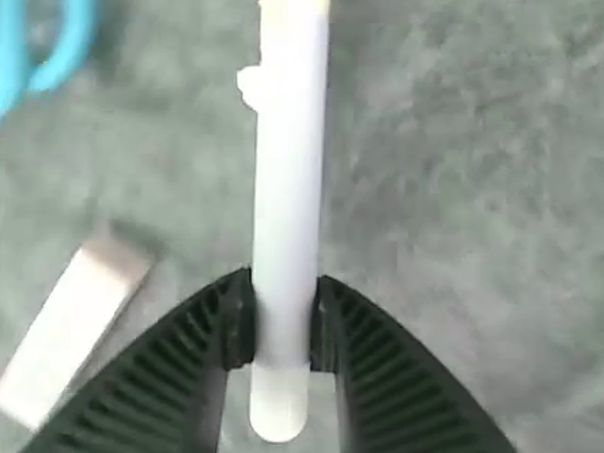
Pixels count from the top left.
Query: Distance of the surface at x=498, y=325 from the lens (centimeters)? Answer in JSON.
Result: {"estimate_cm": 17.7}
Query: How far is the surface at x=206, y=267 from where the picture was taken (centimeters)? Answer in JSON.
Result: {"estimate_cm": 17.5}
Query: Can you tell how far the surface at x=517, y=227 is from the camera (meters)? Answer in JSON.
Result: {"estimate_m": 0.166}
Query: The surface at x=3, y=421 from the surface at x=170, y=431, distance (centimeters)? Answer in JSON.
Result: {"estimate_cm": 13.5}
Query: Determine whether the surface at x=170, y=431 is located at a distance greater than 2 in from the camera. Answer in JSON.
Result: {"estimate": true}
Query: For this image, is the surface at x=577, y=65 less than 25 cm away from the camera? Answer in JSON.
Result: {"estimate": true}
